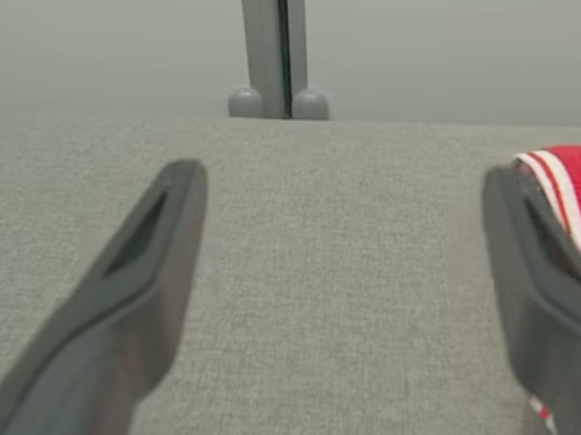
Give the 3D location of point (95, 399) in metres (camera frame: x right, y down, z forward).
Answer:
(-0.019, 0.018, 0.074)

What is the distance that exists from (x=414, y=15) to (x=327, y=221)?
39.2 centimetres

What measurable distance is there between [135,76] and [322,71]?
206 millimetres

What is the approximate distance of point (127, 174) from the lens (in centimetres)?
40.7

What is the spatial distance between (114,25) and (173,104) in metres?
0.105

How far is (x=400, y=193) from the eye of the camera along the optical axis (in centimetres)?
38.0

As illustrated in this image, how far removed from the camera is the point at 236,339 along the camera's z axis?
11.62 inches

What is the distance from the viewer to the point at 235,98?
0.771 m

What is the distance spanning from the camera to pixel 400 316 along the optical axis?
0.990 ft

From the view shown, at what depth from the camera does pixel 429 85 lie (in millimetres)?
722

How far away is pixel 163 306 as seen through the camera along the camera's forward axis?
3.38 inches

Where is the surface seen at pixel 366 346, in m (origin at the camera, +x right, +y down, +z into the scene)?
(0.030, 0.051, 0.289)

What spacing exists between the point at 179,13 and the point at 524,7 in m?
0.349

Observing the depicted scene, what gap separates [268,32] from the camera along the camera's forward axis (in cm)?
72.2

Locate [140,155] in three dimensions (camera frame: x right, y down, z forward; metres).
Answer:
(-0.090, -0.039, 0.431)

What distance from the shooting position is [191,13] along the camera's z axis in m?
0.722

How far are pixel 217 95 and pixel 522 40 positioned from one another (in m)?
0.329
